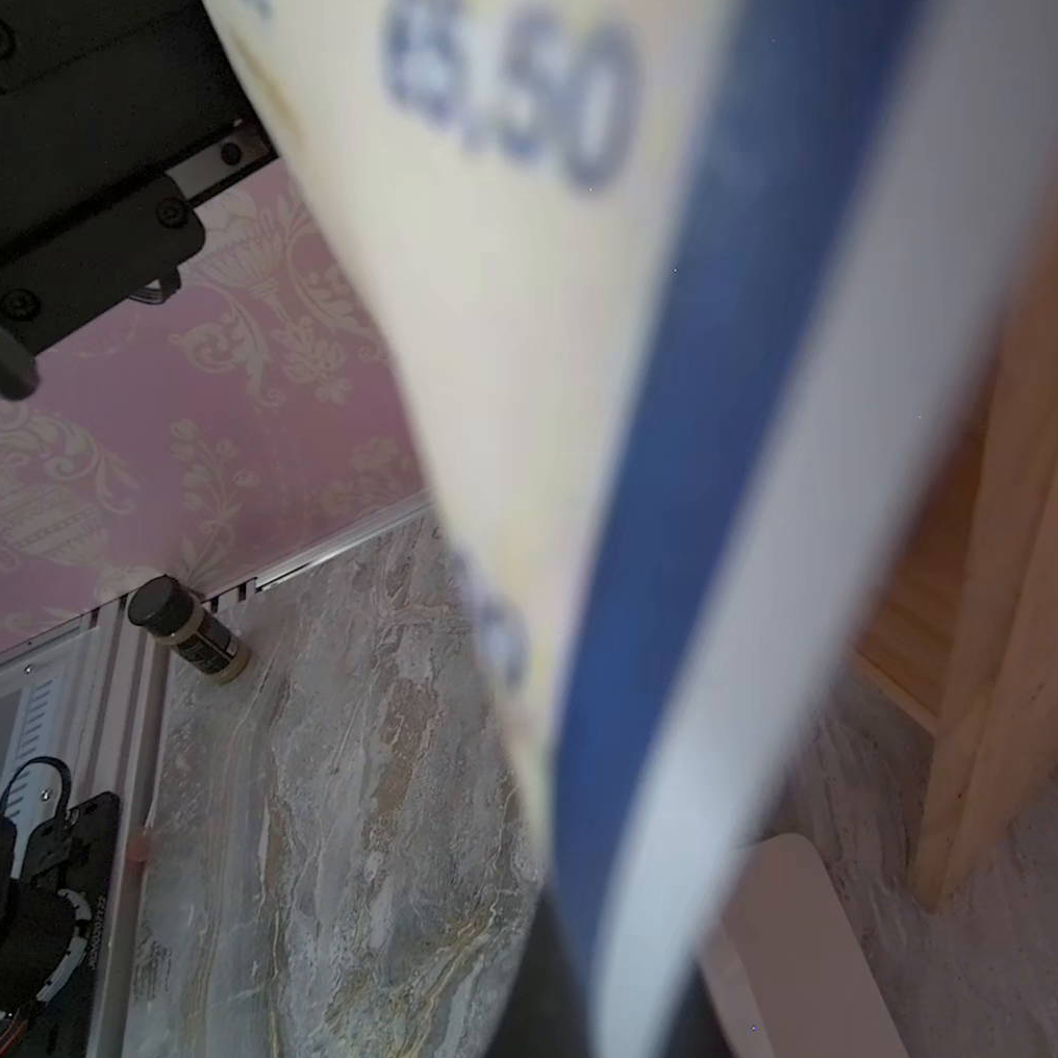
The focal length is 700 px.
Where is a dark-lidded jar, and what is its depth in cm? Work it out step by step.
Location: (186, 636)
Edge pixels: (135, 588), (244, 666)
Apparent span = sqrt((244 - 135)^2 + (666 - 588)^2) = 134 px
Real span ≈ 10.9 cm
Depth = focal length * real span / apparent span = 700 * 10.9 / 134 = 56.9 cm
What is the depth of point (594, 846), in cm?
7.9
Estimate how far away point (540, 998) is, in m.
0.062
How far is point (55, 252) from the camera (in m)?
0.165
